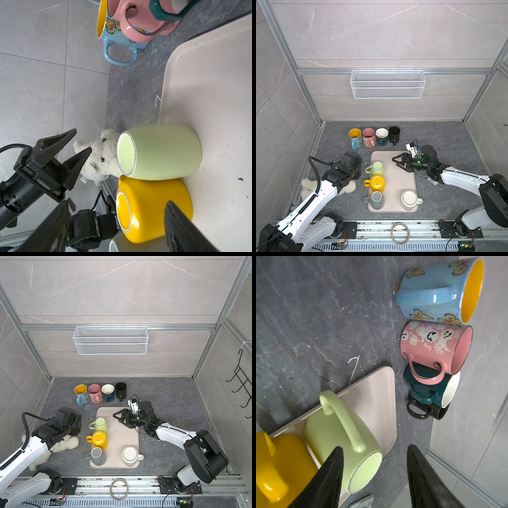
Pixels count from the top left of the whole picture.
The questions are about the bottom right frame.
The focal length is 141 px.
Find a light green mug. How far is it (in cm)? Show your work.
Location: (340, 430)
Edges: (316, 411), (371, 478)
Apparent span = sqrt((371 - 316)^2 + (478 - 411)^2) = 87 px
Physical span ≈ 11.5 cm
Distance from the camera = focal length * physical span / apparent span = 141 * 11.5 / 87 = 18.6 cm
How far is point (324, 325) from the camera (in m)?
0.192
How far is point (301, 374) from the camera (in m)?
0.191
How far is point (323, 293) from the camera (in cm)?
17.9
